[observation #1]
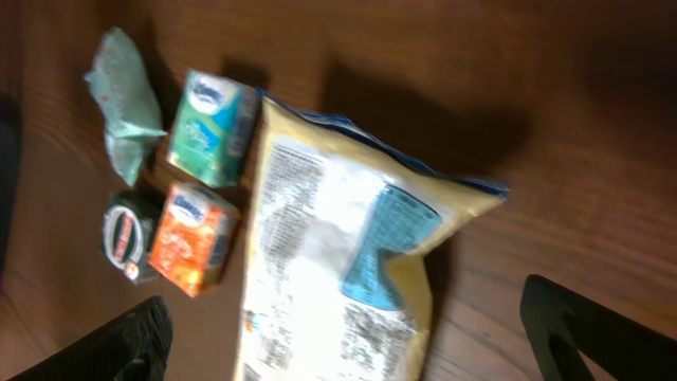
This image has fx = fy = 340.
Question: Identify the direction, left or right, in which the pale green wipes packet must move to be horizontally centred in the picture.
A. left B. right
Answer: B

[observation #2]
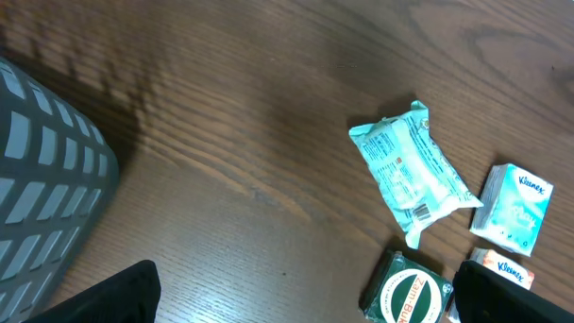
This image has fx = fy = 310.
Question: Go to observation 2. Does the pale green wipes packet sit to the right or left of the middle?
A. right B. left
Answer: A

